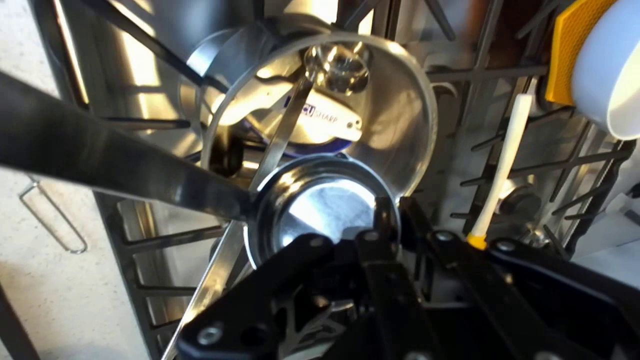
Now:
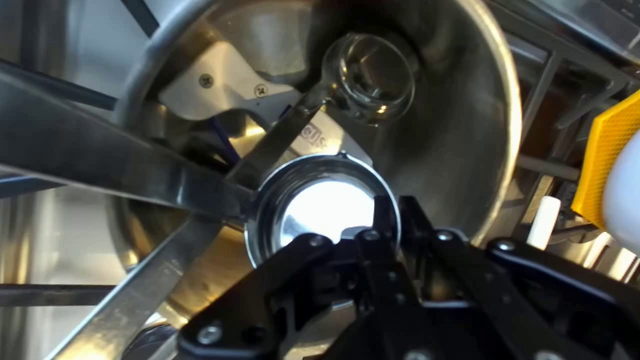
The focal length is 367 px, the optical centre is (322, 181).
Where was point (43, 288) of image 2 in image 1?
[172, 236]
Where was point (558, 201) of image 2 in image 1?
[530, 96]
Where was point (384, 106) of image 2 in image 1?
[354, 80]
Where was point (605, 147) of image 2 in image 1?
[569, 41]
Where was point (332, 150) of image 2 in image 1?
[326, 116]
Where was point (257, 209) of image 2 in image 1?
moved
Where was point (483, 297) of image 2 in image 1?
on the gripper
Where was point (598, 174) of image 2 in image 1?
[565, 65]
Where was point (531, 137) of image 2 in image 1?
[497, 49]
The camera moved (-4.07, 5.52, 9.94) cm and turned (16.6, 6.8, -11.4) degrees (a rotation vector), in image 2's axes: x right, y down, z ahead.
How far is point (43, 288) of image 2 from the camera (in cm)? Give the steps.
Match in image 1: (172, 236)
Lens distortion: small
Without the rotation = (172, 236) rotated by (-16.6, -6.8, 11.4) degrees = (82, 318)
Shift in x = 82 − 43 = 39 px
Pixels from centre = 82 − 322 = -240 px
Depth = (focal length × move right − pixels from centre × move ahead) ÷ shift = (367 × (-4.07) − (-240) × 9.94) ÷ 39 = (-1493.69 − (-2385.6)) ÷ 39 = 891.91 ÷ 39 = 22.9 cm
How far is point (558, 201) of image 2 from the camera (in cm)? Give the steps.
Match in image 1: (530, 96)
Lens distortion: small
Without the rotation = (530, 96) rotated by (-16.6, -6.8, 11.4) degrees = (476, 241)
Shift in x = 476 − 558 = -82 px
Pixels from centre = 476 − 322 = 154 px
Depth = (focal length × move right − pixels from centre × move ahead) ÷ shift = (367 × (-4.07) − 154 × 9.94) ÷ (-82) = (-1493.69 − 1530.76) ÷ (-82) = -3024.45 ÷ (-82) = 36.9 cm
